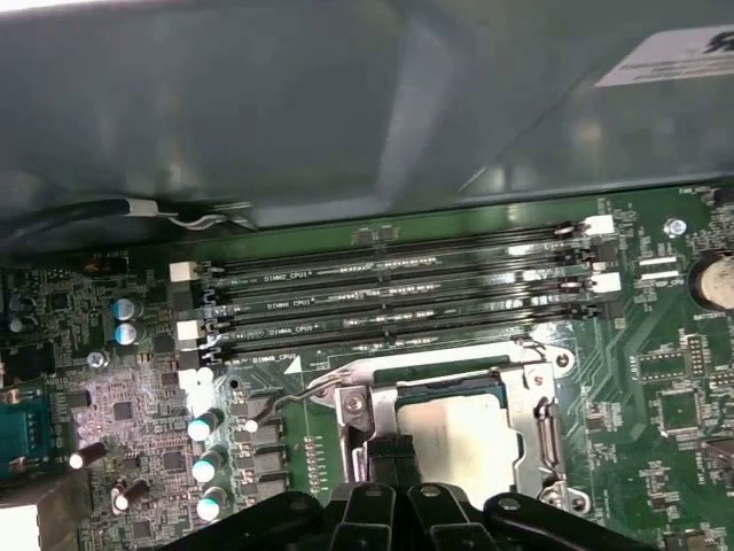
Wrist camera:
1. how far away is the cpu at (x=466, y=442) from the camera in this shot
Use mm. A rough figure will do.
166 mm
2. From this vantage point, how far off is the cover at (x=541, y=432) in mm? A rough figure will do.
170 mm
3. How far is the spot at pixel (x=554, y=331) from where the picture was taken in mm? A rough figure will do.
176 mm
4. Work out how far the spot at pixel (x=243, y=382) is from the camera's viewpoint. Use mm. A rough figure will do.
172 mm
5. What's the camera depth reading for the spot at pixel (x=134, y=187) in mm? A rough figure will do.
117 mm
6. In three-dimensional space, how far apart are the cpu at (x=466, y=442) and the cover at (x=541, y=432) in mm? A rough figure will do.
30 mm
